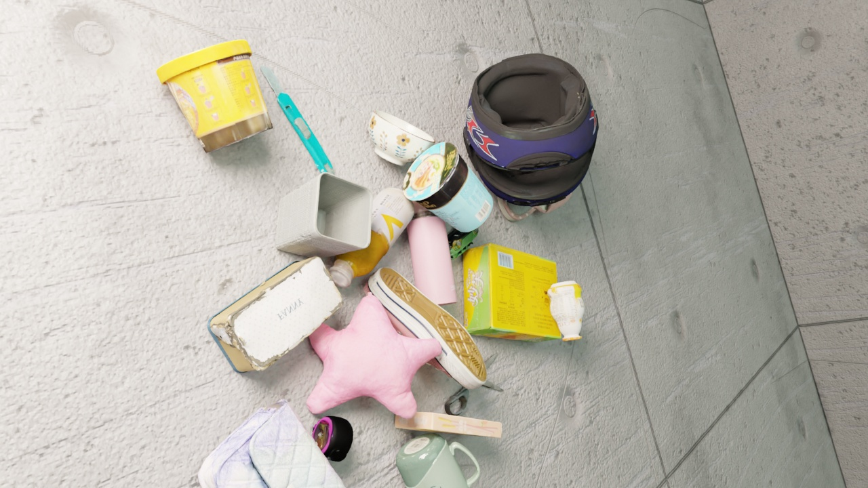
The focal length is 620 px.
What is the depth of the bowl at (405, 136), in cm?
102.5
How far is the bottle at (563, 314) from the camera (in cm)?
116.0
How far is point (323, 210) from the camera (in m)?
0.817
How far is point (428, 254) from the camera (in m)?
1.013
